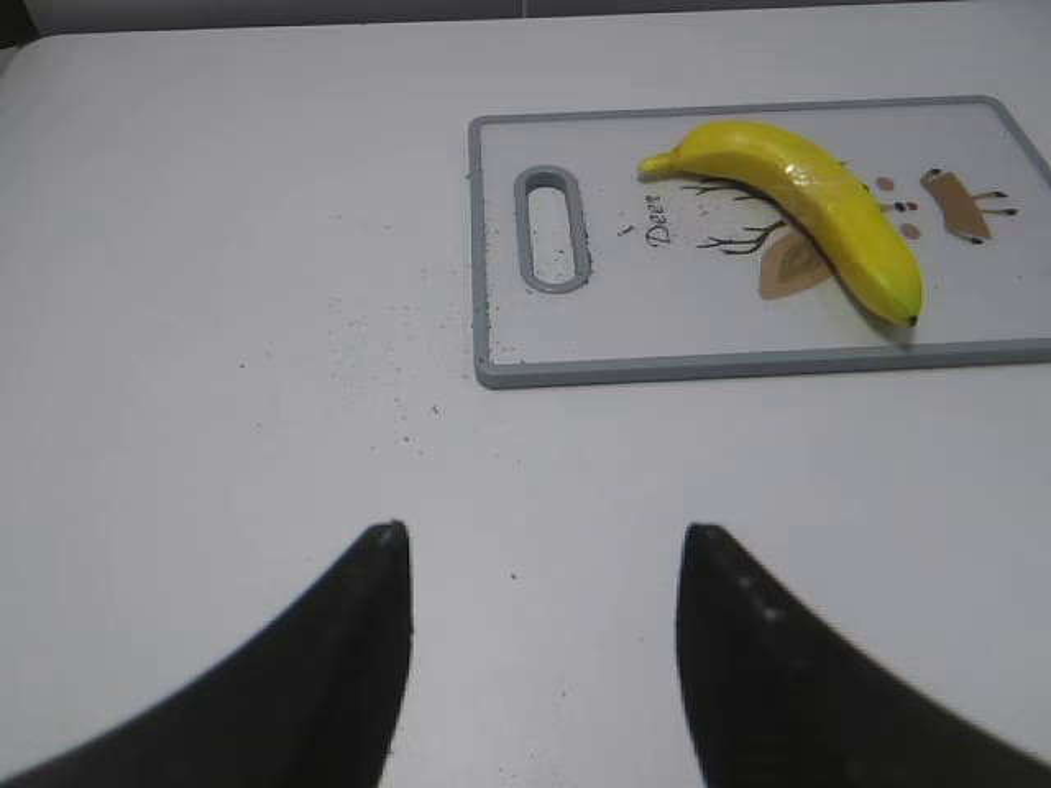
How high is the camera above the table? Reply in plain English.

The camera is at 32.8 cm.

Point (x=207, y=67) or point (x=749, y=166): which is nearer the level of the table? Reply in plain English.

It's point (x=207, y=67).

